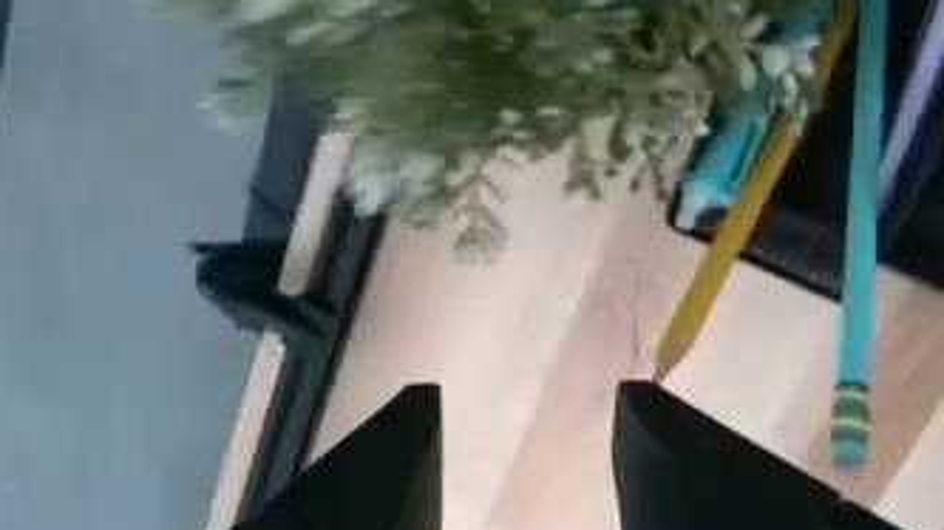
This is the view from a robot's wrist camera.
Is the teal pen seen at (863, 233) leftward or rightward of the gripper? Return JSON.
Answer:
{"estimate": "right"}
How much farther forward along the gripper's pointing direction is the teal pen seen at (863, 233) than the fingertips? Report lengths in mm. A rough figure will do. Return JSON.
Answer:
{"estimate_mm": 112}
